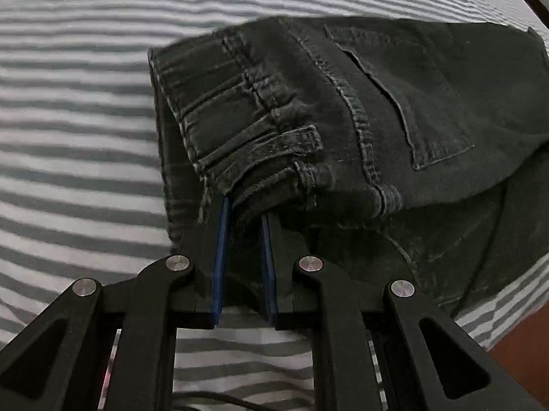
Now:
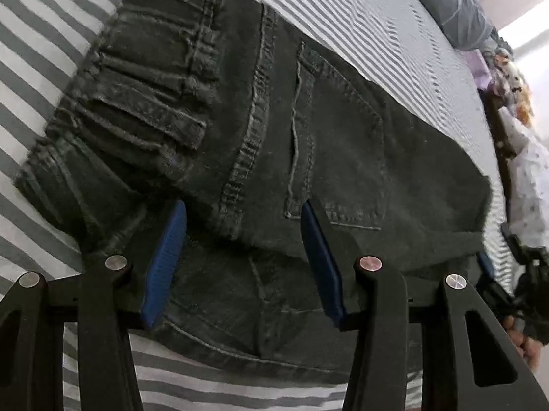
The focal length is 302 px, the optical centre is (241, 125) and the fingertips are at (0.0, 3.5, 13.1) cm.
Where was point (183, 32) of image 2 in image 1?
[237, 88]
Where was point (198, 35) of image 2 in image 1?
[249, 80]
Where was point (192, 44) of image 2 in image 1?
[251, 89]
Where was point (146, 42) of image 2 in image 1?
[218, 122]
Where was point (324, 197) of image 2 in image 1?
[430, 138]
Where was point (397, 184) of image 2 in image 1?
[465, 96]
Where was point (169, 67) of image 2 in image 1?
[251, 121]
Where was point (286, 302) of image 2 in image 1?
[429, 253]
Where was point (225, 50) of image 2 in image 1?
[278, 69]
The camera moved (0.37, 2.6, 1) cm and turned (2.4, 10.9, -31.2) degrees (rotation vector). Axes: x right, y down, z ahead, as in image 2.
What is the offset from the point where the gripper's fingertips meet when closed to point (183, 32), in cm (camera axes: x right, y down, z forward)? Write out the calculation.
In image 1: (237, 88)
Lens distortion: too large to triangulate
Depth by eye ≈ 14.8 cm
Right of the camera ≈ -3.0 cm
Down from the camera ≈ -4.8 cm
From the fingertips = (right, down, depth) - fingertips = (-3.0, -4.8, 14.8) - (0.0, 3.5, 13.1) = (-3.0, -8.3, 1.7) cm
Between the fingers? no
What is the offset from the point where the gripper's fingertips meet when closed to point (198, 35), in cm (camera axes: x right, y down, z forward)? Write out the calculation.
In image 1: (249, 80)
Lens distortion: small
Without the rotation = (249, 80) rotated by (-2.4, -10.9, 31.2) degrees = (213, 87)
Shift in y = 87 - 35 = 52 px
Pixels from centre = 87 - 125 = -38 px
Depth = (focal length * move down - pixels from centre * move ahead) / shift = (302 * 2.6 - (-38) * 1) / 52 = (785.2 - (-38)) / 52 = 823.2 / 52 = 15.8 cm
Right of the camera ≈ -2.3 cm
Down from the camera ≈ -4.9 cm
From the fingertips = (right, down, depth) - fingertips = (-2.3, -4.9, 15.8) - (0.0, 3.5, 13.1) = (-2.3, -8.4, 2.7) cm
Between the fingers? no
